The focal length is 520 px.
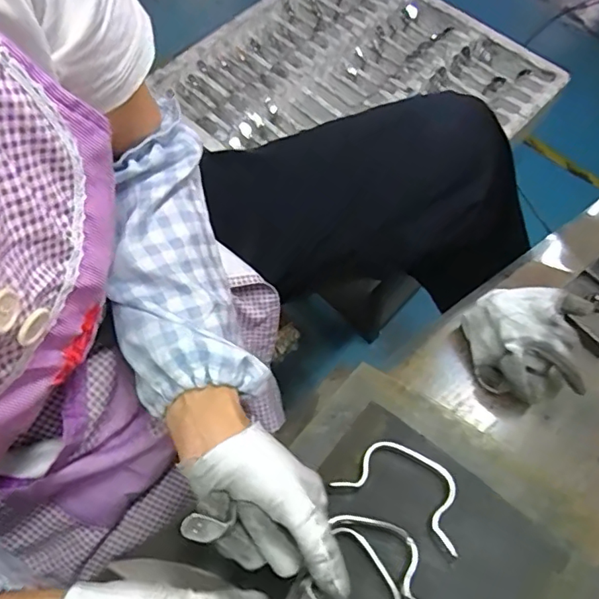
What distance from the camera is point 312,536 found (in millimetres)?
310

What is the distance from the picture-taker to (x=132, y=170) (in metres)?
0.366

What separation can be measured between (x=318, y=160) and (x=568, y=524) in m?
0.382

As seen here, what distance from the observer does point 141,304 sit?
35.5 cm

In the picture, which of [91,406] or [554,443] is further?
[554,443]

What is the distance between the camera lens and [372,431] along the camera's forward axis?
1.405 ft

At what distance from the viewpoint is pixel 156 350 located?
34.0cm

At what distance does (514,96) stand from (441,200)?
52.1cm

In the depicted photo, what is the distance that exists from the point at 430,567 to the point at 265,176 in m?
0.373

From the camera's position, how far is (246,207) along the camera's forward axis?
524 millimetres

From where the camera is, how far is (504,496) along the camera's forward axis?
40.0 centimetres

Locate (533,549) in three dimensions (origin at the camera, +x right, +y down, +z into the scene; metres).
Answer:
(0.171, 0.183, 0.384)

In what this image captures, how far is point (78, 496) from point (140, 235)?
0.227 metres

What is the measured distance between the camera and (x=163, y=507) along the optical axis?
1.559 feet

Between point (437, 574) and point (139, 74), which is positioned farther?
point (437, 574)

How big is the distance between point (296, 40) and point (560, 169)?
0.932 metres

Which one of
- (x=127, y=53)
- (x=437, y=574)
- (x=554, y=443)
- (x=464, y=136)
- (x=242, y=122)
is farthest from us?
(x=242, y=122)

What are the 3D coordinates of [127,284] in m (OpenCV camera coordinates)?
(-0.120, -0.011, 0.365)

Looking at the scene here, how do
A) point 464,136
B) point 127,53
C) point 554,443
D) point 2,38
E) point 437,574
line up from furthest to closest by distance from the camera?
point 464,136 > point 554,443 > point 437,574 > point 127,53 > point 2,38

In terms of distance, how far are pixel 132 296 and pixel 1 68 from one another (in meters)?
0.170

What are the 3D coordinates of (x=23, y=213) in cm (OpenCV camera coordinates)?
(-12.8, -4.0, 24.1)

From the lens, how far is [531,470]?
410 millimetres

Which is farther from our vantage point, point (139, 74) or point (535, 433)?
point (535, 433)
